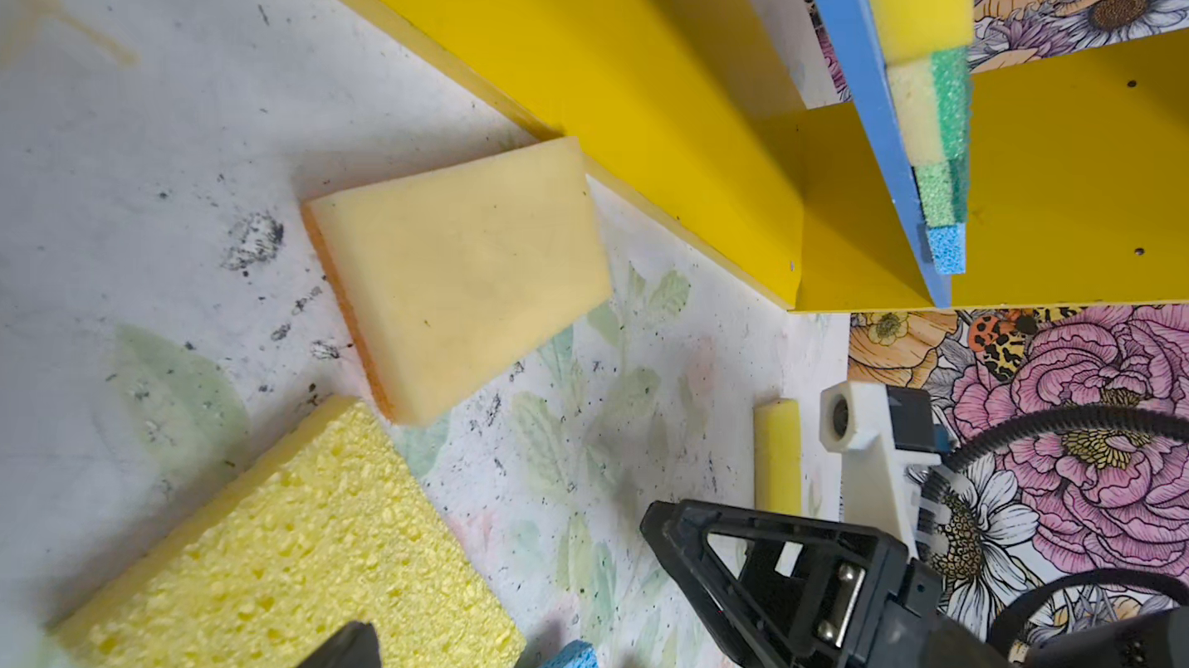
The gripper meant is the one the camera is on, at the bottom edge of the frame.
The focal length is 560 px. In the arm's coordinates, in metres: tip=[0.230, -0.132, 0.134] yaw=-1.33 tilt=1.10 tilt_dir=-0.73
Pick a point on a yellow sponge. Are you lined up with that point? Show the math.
Yellow sponge: pixel (323, 545)
Going straight down, the gripper lands at: (301, 554)
Gap right in the image ~ 0.006 m
Gap up in the image ~ 0.002 m
Image right, in the arm's axes = (cos(yaw), sin(yaw)) = (cos(-1.33), sin(-1.33)) = (0.238, -0.971)
Image up, in the arm's axes = (-sin(yaw), cos(yaw)) = (0.971, 0.238)
Move = gap right * image right + gap up * image up = 0.006 * (0.238, -0.971) + 0.002 * (0.971, 0.238) = (0.003, -0.005) m
Target = tip + move = (0.230, -0.132) + (0.003, -0.005) = (0.233, -0.137) m
Distance to move = sqrt(0.003**2 + (-0.005)**2) = 0.006 m
Lined up (within 0.02 m)? 0.006 < 0.02, so yes
